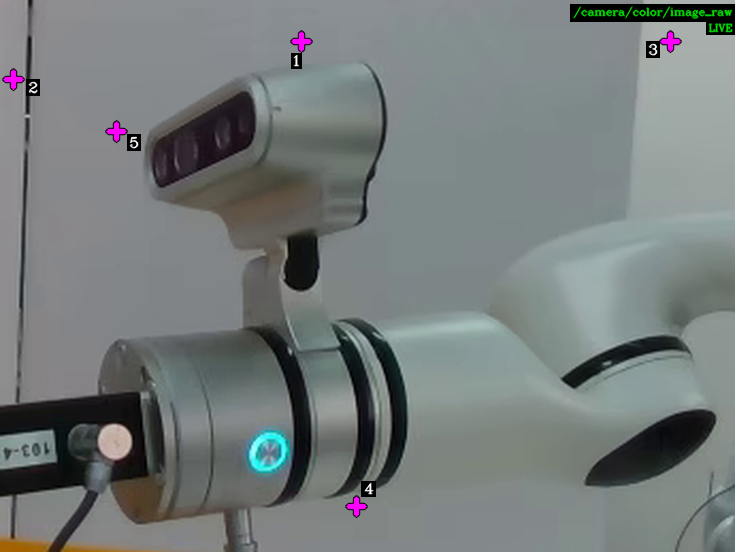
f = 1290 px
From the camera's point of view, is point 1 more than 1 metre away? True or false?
False.

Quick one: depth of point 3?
2.400 metres.

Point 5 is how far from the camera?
0.876 metres.

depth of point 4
0.843 metres.

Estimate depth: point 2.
0.868 metres.

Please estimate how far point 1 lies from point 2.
0.195 metres.

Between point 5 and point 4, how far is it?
0.299 metres.

